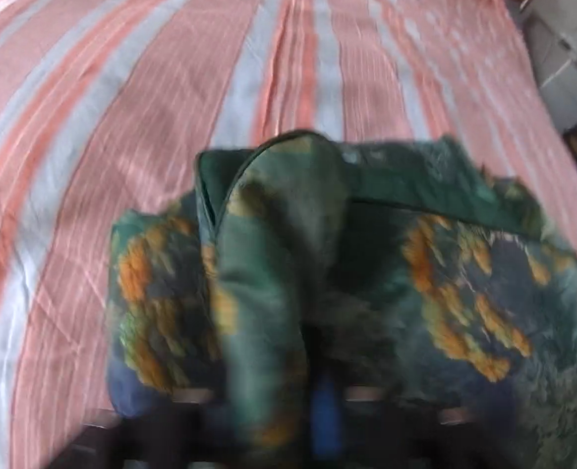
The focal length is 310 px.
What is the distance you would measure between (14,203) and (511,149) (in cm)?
58.6

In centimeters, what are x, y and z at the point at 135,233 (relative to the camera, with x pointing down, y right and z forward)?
(-0.1, -6.6, 12.1)

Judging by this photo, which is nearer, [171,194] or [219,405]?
[219,405]

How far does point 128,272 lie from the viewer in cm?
11.1

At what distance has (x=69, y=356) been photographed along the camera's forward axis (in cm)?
12.0

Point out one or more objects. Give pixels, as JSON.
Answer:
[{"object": "large green garment", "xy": [452, 288]}]

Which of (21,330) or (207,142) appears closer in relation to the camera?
(21,330)

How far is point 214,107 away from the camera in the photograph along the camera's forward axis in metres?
0.211

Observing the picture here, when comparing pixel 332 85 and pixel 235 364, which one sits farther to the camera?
pixel 332 85

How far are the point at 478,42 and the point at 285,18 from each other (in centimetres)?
72.9

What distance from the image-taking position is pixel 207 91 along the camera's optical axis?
0.712ft

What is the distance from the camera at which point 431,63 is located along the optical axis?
0.394 metres

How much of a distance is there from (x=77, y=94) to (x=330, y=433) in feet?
0.862

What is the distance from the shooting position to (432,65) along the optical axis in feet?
1.289

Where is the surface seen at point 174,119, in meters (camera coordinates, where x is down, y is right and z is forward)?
(-0.082, -0.079, 0.196)

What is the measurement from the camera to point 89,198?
0.155m

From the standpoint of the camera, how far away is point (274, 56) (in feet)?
0.863

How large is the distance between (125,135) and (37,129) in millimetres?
75
